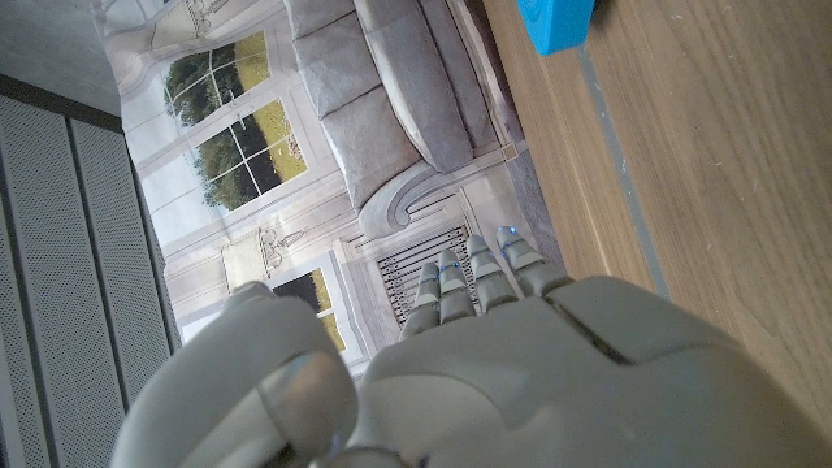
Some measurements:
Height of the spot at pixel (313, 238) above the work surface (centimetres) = 45.4
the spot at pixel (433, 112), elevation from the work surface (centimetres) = 14.6
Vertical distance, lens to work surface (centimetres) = 14.8
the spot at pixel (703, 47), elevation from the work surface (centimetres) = 0.0
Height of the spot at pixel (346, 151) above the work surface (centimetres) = 33.7
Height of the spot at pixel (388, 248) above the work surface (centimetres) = 30.1
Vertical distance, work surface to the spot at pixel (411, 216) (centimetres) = 24.1
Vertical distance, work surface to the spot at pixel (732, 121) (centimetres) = 0.0
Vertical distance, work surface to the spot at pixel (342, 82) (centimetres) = 30.2
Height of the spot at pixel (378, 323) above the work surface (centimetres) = 35.6
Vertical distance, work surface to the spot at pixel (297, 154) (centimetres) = 44.1
